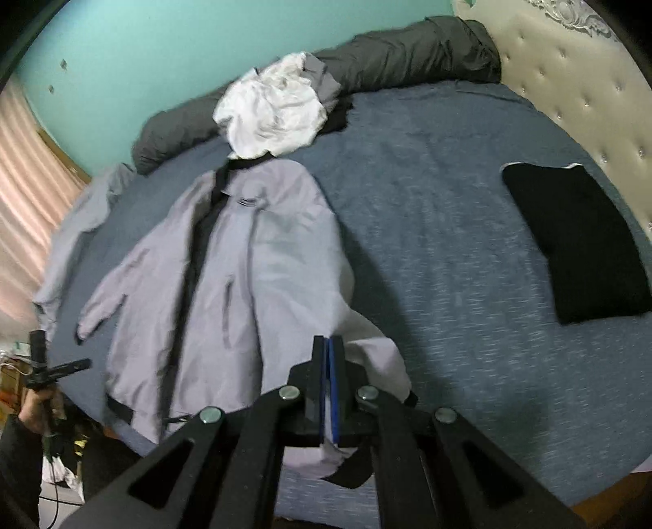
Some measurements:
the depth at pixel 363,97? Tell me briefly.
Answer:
It's roughly 26.9 inches from the lens.
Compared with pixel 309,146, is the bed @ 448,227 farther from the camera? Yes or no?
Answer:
no
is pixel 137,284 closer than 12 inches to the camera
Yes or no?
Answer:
no
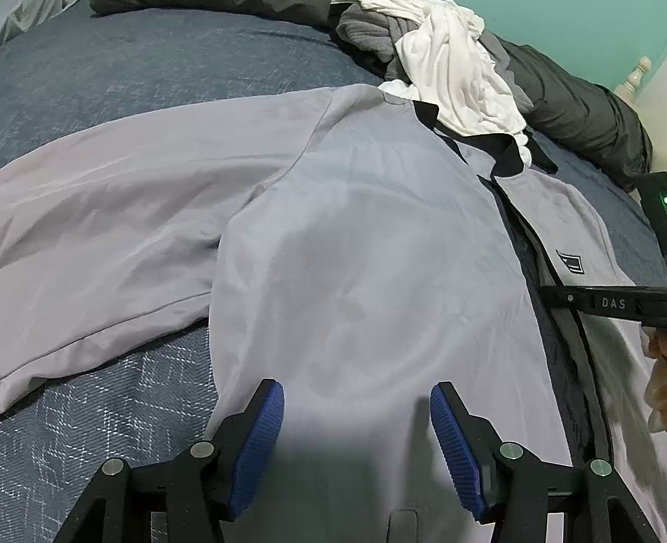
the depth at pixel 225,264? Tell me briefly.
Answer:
It's roughly 5.5 inches from the lens.
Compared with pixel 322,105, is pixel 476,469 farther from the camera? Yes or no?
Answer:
no
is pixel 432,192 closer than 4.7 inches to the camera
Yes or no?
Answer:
no
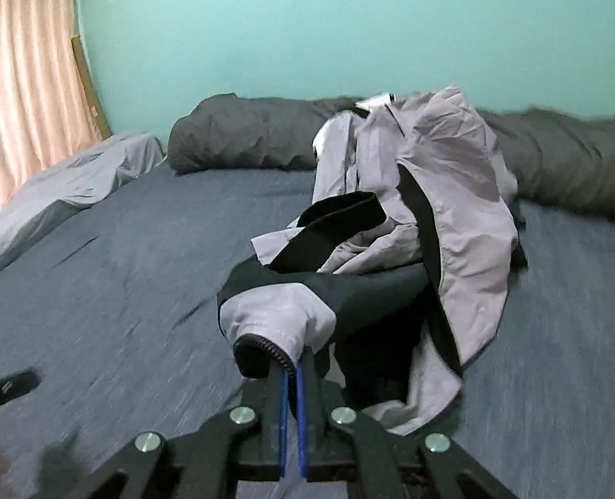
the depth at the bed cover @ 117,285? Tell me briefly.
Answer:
It's roughly 20.8 inches from the lens.
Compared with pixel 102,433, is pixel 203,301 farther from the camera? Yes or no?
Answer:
yes
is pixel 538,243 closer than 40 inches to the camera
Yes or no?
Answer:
yes
